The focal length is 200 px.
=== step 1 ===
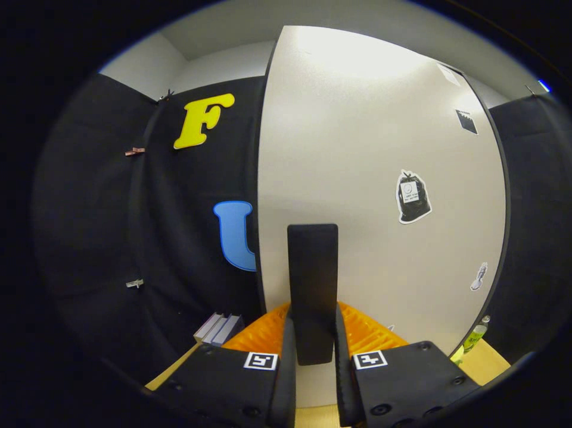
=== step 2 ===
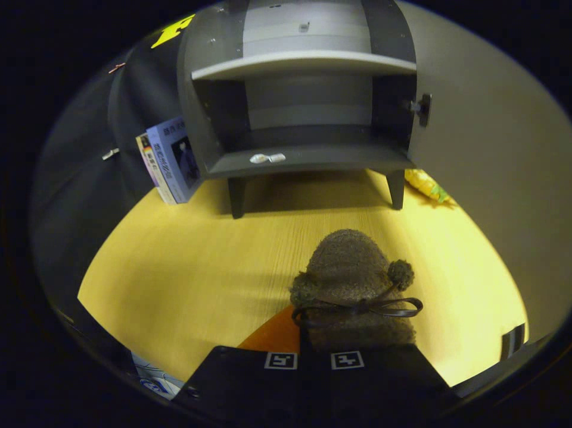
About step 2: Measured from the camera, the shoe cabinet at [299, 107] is 18.7 in away.
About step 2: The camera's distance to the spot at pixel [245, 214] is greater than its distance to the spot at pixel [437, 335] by 10.2 in.
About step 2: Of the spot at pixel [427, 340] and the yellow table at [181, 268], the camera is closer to the spot at pixel [427, 340].
